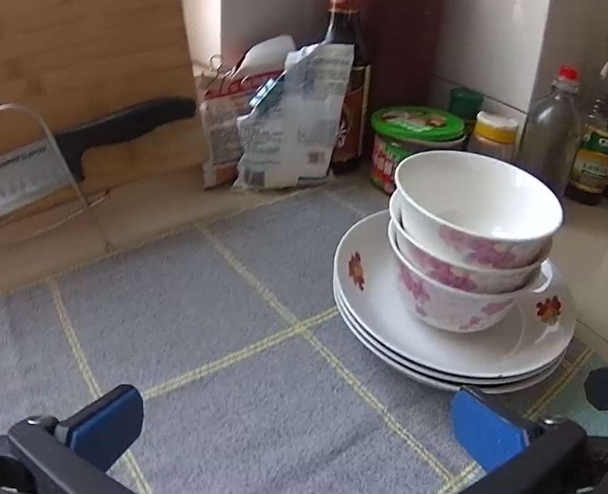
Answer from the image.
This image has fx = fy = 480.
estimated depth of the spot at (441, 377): 10.1 inches
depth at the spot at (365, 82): 18.9 inches
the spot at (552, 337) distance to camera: 11.4 inches
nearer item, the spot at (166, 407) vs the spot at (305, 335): the spot at (166, 407)
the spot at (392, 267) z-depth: 14.0 inches
